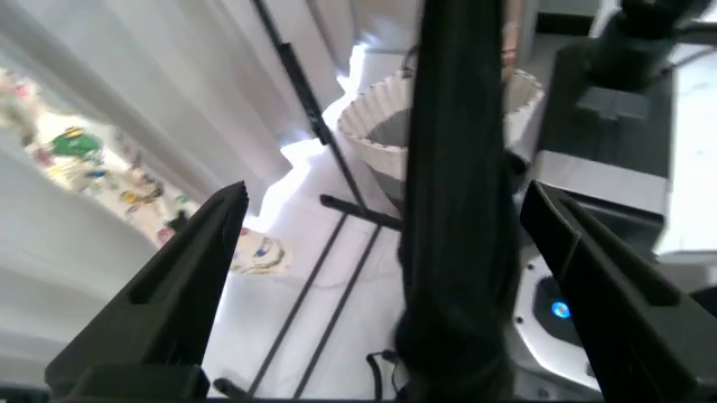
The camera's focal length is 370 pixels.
Operator: what depth is the spot at pixel x=87, y=216 at
Robot: 37.6 in
Operator: what depth is the spot at pixel x=206, y=166 at
Robot: 45.7 in
Operator: what depth is the spot at pixel x=67, y=66 at
Robot: 31.4 in
Operator: what depth is the spot at pixel x=222, y=382 at
Robot: 45.4 in
Operator: what depth is the spot at pixel x=304, y=211 at
Robot: 55.8 in
Operator: what depth is the spot at pixel x=580, y=19 at
Robot: 59.3 in
